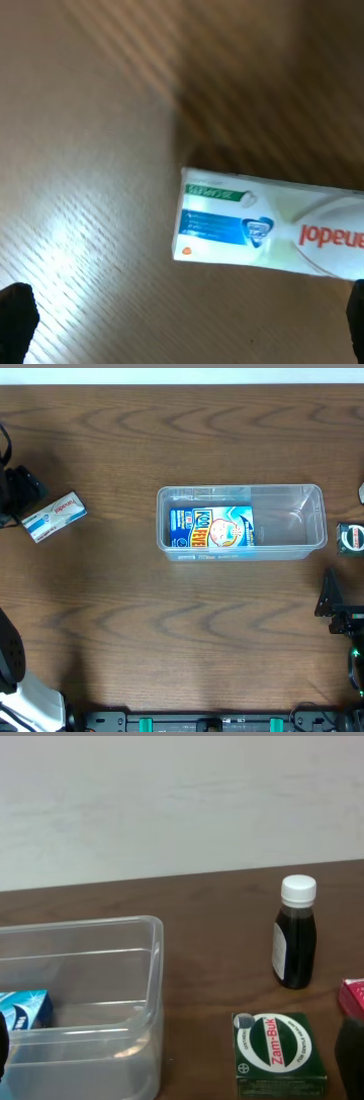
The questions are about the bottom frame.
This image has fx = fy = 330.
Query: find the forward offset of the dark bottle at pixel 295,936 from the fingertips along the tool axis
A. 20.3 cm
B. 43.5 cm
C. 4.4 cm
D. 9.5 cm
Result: A
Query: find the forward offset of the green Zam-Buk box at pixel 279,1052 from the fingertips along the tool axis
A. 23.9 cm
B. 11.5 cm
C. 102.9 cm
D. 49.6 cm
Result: B
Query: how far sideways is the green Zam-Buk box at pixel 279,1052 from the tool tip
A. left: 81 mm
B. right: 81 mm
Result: B
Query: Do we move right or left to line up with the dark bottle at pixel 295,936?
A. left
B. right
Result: B
